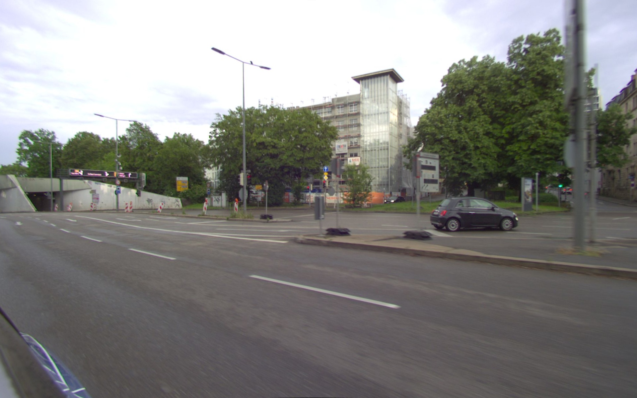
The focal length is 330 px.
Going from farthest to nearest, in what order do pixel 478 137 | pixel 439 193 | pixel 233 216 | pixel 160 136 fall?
pixel 160 136, pixel 478 137, pixel 439 193, pixel 233 216

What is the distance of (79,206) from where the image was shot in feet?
261

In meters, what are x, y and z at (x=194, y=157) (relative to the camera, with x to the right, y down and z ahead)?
(-21.64, -7.22, 60.37)

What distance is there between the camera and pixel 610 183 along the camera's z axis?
60.1 m

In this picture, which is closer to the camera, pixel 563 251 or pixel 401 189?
pixel 563 251

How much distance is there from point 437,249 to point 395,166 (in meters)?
55.9

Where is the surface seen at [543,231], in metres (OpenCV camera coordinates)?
(9.89, 1.39, 14.23)

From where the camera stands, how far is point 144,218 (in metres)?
28.8

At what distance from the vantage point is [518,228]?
15334 millimetres

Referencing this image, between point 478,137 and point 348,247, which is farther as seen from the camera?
point 478,137

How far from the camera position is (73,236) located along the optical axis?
48.8ft

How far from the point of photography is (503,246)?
8496mm

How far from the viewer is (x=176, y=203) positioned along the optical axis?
185ft

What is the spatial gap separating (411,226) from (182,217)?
19167 mm

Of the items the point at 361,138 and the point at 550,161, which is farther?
the point at 361,138

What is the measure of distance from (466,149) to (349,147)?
29.6 m

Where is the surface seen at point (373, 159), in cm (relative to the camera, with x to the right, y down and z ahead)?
(1097, -680, 6057)

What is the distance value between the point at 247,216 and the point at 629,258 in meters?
20.5

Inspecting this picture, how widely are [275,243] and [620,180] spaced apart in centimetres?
6966

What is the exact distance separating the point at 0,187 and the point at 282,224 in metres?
80.0

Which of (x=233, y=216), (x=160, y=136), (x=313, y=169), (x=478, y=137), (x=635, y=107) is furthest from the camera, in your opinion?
(x=160, y=136)

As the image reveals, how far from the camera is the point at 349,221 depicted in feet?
71.5

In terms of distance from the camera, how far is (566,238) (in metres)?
11.6
